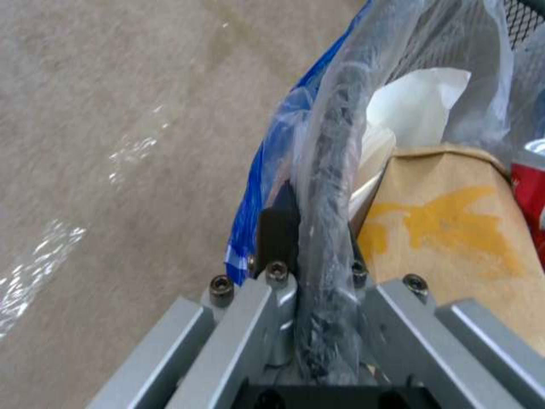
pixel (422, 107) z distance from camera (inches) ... 5.7
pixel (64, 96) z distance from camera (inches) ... 16.6
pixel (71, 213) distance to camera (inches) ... 15.0
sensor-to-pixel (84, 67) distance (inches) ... 17.7
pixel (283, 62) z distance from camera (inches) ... 25.1
